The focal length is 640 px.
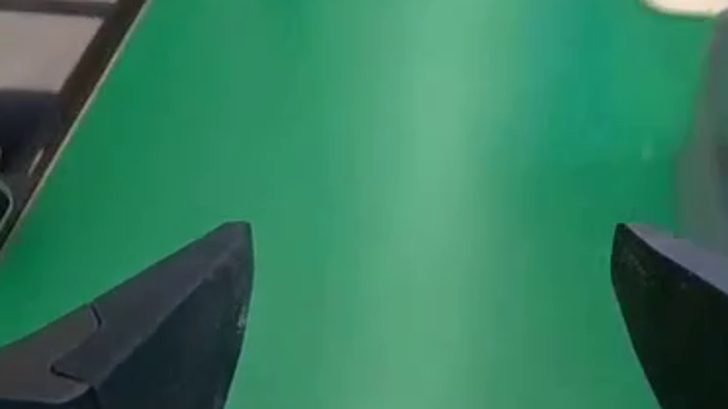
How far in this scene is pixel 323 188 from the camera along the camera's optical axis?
1.040 feet

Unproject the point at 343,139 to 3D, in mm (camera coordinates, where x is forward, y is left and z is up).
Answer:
(333, 10, 34)

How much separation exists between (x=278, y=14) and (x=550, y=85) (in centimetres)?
17.2

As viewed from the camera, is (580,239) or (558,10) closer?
(580,239)

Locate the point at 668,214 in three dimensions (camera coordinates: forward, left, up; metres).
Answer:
(0.291, -0.141, -0.004)

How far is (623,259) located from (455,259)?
18.6 centimetres

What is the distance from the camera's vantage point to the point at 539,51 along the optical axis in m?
0.36

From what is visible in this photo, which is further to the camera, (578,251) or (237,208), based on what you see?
(237,208)

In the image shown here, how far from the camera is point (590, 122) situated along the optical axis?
32.6 cm

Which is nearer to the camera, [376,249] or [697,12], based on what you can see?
[376,249]

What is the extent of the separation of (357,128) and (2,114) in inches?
7.69

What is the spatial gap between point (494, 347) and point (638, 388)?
0.188 ft

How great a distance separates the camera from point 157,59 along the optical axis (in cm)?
37.9

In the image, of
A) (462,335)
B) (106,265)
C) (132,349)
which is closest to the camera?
(132,349)

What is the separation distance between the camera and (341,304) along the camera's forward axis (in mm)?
282

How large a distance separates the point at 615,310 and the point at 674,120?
0.384 feet

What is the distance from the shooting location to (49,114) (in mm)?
361

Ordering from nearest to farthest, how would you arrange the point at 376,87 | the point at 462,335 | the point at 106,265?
the point at 462,335
the point at 106,265
the point at 376,87

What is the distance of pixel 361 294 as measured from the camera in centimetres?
28.3

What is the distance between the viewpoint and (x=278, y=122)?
13.54 inches

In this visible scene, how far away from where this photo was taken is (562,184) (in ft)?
1.00

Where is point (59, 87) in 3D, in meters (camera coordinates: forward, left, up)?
(0.373, 0.176, 0.069)

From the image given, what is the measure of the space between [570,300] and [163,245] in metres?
0.19
